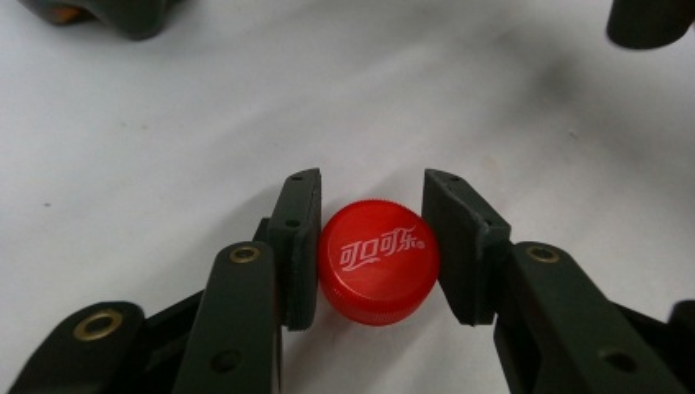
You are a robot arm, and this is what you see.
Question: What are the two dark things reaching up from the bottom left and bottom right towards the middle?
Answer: Gripper jaws

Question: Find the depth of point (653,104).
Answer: Its depth is about 217 mm.

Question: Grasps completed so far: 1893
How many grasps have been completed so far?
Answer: 1893 grasps

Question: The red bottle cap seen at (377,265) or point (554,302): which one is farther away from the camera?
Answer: That's the red bottle cap seen at (377,265).

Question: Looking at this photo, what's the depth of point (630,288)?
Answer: Its depth is about 167 mm.

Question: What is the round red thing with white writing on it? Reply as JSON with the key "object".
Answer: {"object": "bottle cap"}

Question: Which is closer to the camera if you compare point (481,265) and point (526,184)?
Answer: point (481,265)

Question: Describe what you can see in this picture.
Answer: A red bottle cap with white Chinese lettering sits between the two dark jaws of a gripper. The surface behind it is pale and mostly bare, with soft shadows. Parts of other dark objects show at the top left and top right.

